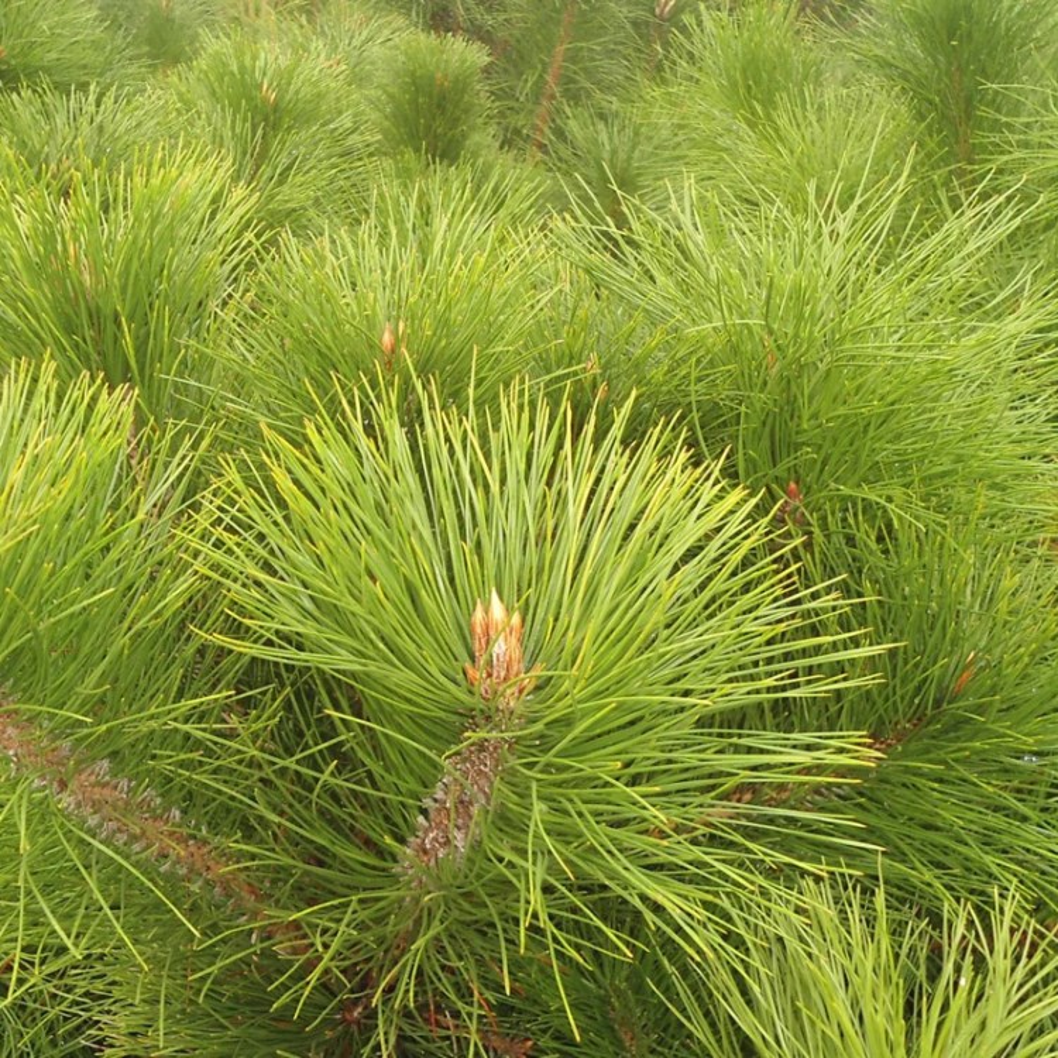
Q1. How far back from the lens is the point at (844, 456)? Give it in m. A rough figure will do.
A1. 0.75 m.

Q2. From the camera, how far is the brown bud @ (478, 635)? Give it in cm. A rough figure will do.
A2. 56 cm.

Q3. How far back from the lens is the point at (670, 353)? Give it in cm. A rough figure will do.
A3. 80 cm.

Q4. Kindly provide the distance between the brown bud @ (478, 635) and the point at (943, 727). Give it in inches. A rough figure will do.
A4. 11 in.

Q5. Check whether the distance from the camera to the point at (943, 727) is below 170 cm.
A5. Yes.

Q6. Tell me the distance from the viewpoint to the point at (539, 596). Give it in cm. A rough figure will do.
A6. 59 cm.

